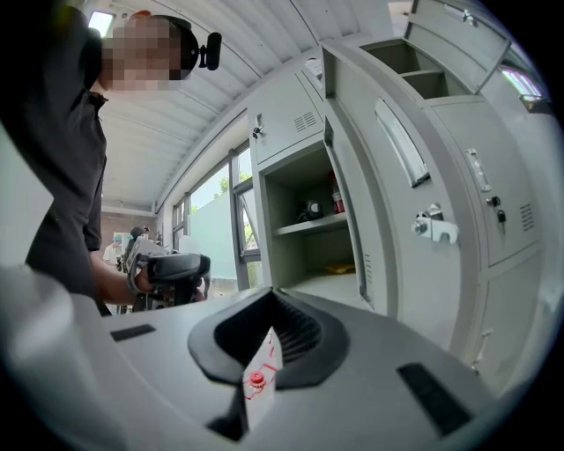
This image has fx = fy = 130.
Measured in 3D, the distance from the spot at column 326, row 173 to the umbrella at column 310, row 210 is 29.4 centimetres.
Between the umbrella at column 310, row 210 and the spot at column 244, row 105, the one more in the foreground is the umbrella at column 310, row 210.
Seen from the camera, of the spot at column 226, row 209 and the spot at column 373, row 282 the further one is the spot at column 226, row 209.
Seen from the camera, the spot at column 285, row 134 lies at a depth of 40.8 centimetres.
